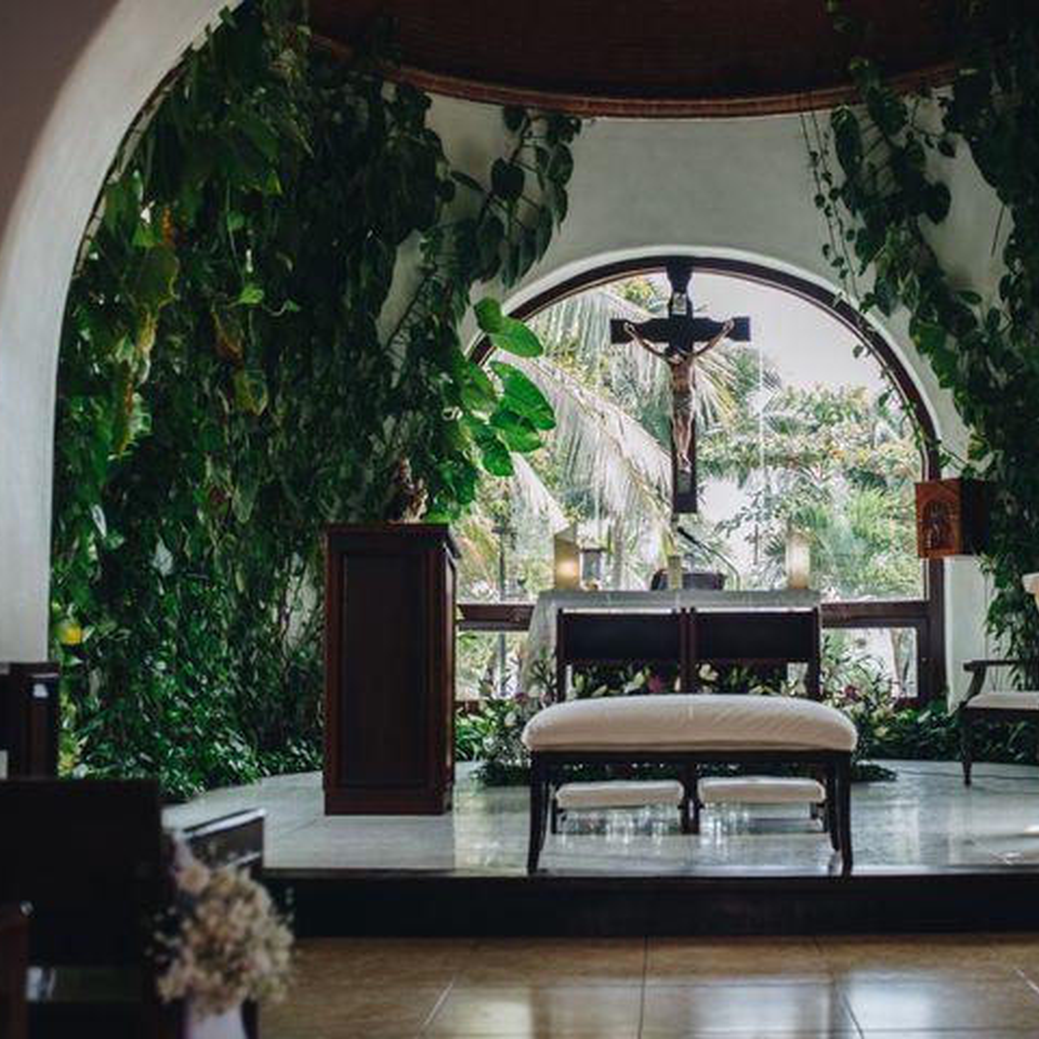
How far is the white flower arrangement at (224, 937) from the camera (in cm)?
234.8
